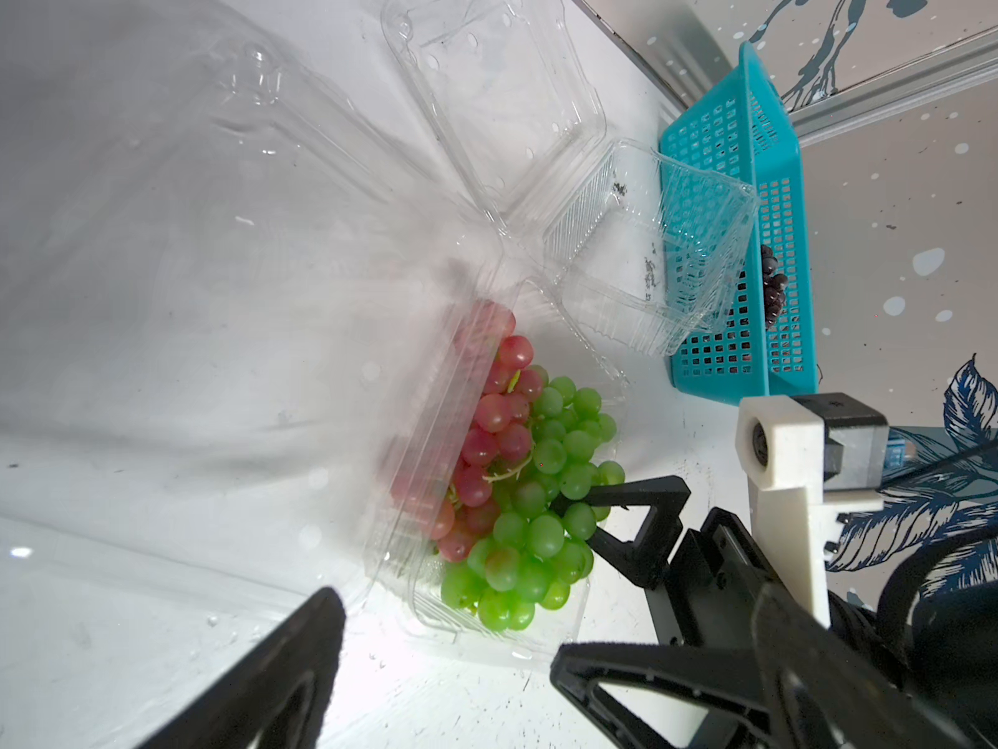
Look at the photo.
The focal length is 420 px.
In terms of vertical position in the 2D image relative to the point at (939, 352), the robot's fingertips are further down.
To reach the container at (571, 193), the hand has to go right.
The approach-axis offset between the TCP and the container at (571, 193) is 0.308 metres.
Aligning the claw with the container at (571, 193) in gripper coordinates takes 0.021 metres right and 0.050 metres up.
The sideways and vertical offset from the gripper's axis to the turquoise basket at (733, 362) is 0.182 metres right and 0.094 metres down.
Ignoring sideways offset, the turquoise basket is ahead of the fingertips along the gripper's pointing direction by 0.303 metres.
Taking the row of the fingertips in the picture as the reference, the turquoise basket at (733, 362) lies above it.
